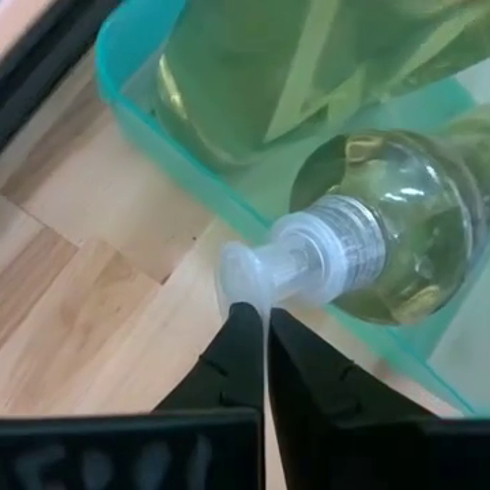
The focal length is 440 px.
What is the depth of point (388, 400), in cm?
6.2
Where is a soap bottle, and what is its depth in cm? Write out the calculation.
Position in the image: (407, 198)
Edge pixels: (401, 131), (439, 308)
Size in pixels = √((439 - 401)² + (308 - 131)²) = 181 px
Real size ≈ 6.0 cm
Depth = focal length × real size / size in pixels = 440 × 6.0 / 181 = 14.6 cm
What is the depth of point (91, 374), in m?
0.20
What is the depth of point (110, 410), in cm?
20.9
